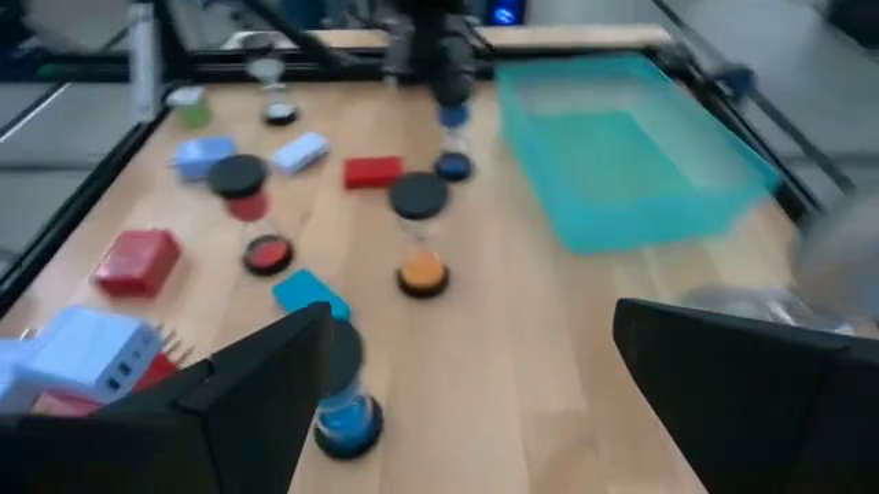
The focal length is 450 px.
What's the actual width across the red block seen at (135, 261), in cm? 5.5 cm
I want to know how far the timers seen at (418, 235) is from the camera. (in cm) 33.7 cm
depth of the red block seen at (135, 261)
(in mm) 375 mm
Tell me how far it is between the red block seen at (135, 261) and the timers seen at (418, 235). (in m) 0.245 m
